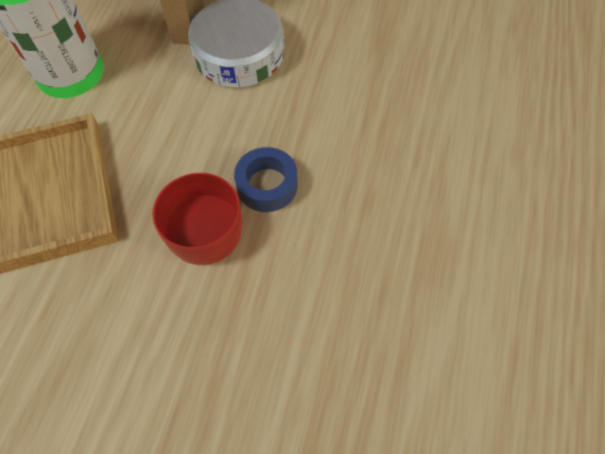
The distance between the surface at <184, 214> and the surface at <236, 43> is 162mm.
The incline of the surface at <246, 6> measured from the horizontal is 0°.
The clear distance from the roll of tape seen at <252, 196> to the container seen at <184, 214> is 7mm.
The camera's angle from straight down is 27°.
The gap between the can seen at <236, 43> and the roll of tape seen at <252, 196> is 79mm.
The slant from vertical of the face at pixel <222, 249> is 4°.
